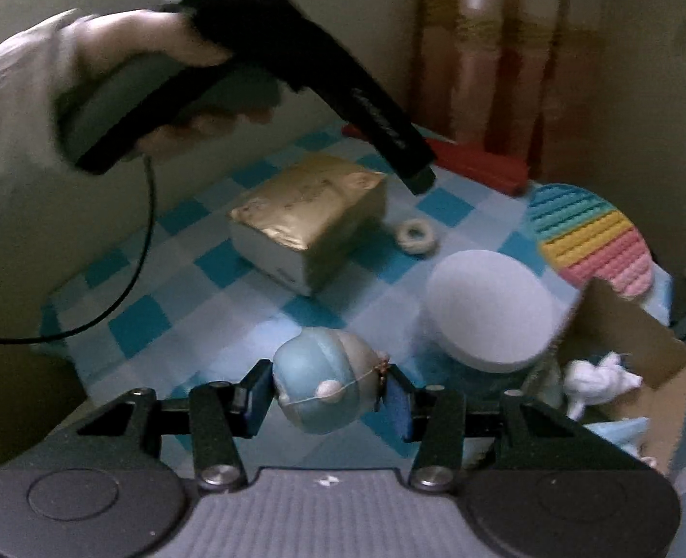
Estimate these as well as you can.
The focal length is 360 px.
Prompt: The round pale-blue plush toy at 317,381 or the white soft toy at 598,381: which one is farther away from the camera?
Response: the white soft toy

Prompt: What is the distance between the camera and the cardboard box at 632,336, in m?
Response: 0.23 meters

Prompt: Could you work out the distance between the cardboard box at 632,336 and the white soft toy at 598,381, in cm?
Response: 8 centimeters

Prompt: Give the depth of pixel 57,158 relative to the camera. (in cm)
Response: 12 centimeters

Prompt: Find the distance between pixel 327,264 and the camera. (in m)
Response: 0.32 meters

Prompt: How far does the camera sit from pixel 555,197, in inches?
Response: 16 inches

